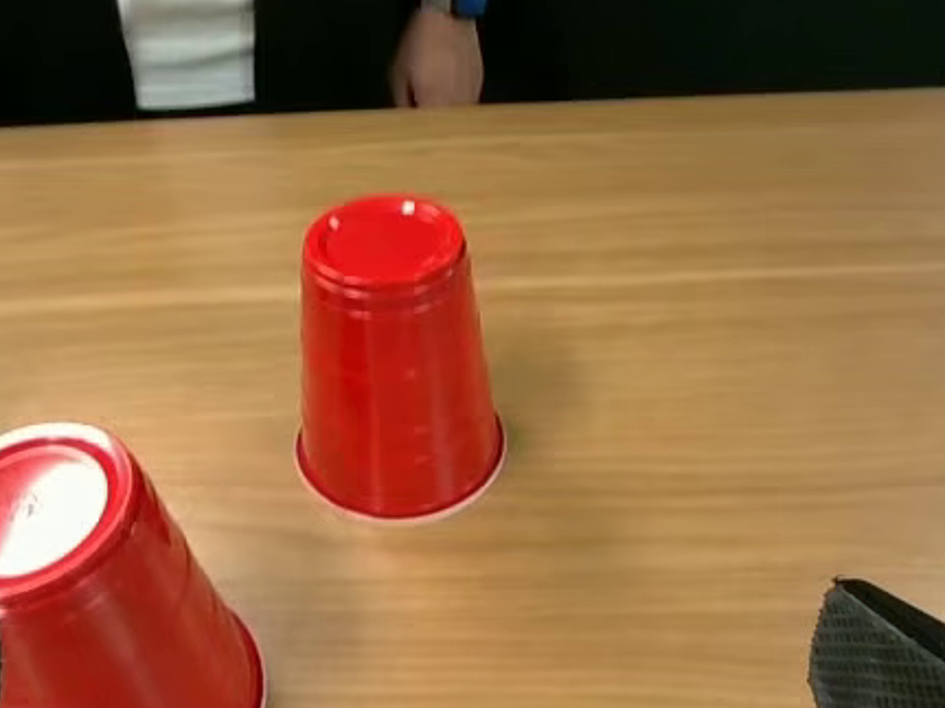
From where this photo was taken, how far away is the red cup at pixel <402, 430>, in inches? In camera coordinates, the red cup at pixel <402, 430> has a depth of 13.4 in.
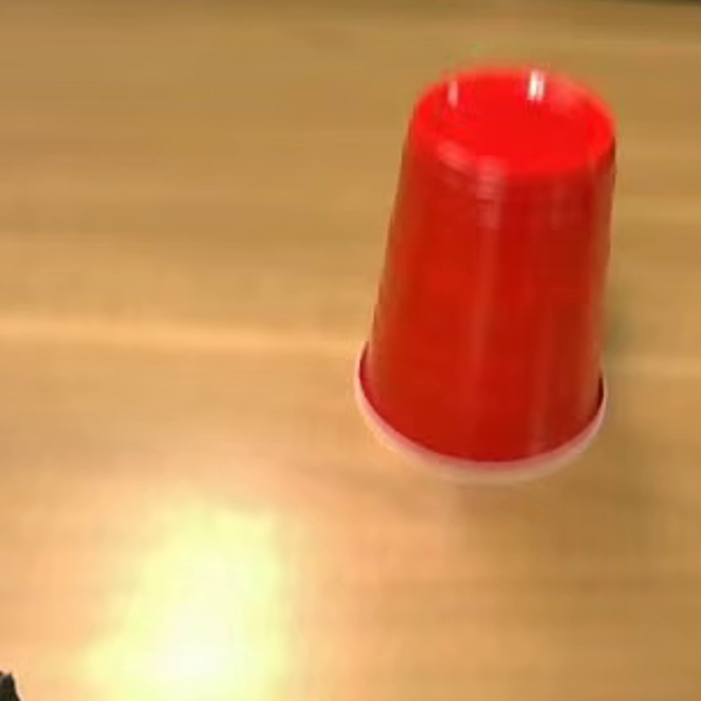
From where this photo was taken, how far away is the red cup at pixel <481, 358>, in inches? In camera coordinates, the red cup at pixel <481, 358> has a depth of 11.6 in.
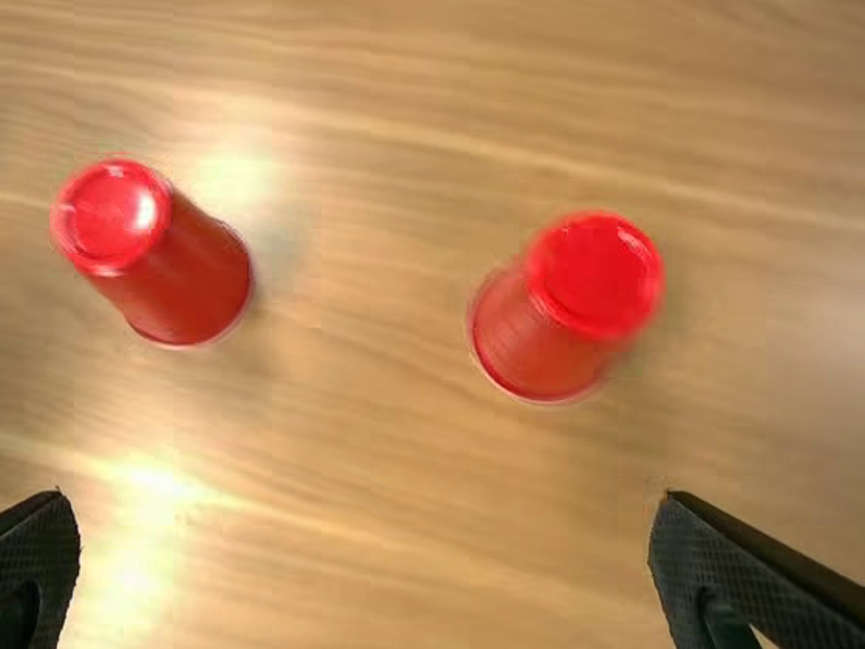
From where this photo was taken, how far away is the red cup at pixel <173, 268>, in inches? In camera coordinates, the red cup at pixel <173, 268> has a depth of 12.7 in.
